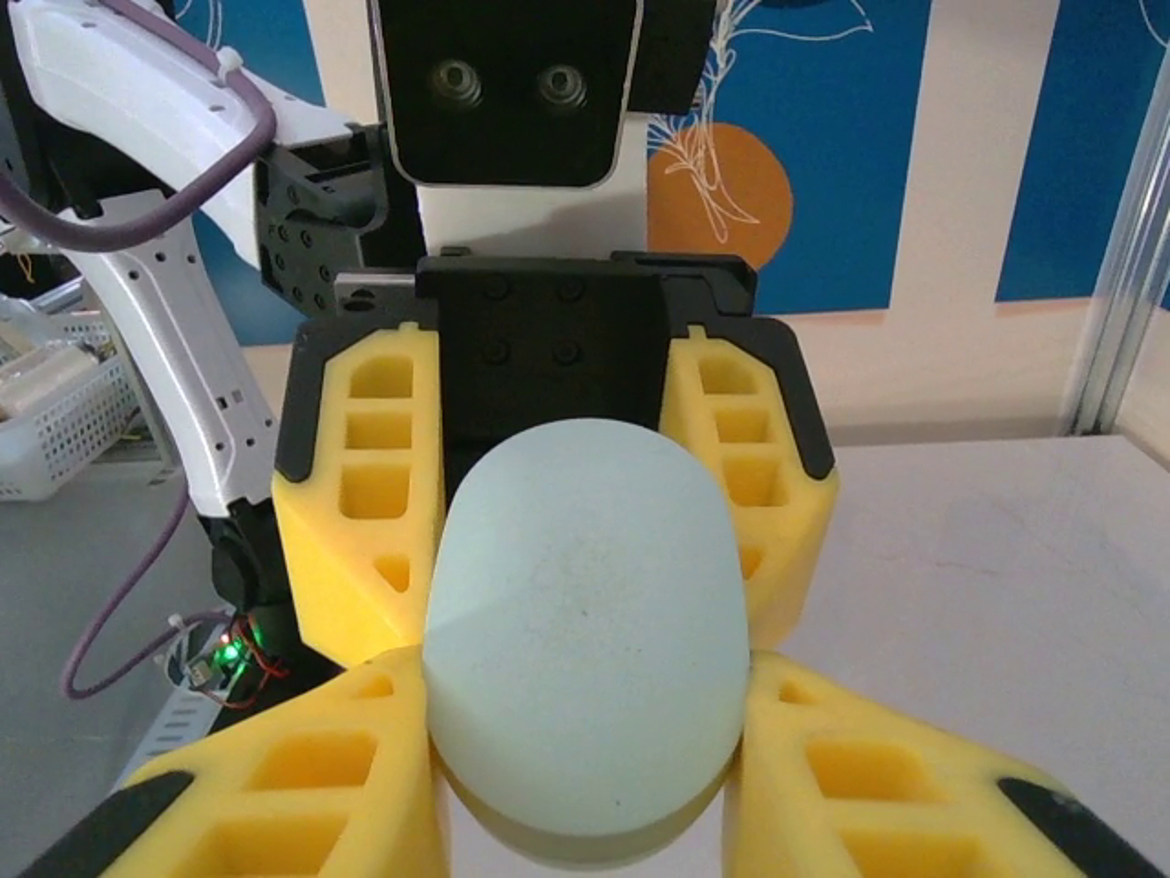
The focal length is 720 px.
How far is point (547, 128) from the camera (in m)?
0.129
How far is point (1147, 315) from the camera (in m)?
0.713
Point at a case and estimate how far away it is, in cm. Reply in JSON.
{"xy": [585, 622], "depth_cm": 8.3}
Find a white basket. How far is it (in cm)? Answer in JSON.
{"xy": [55, 421], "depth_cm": 78.1}
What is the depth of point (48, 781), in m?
0.470
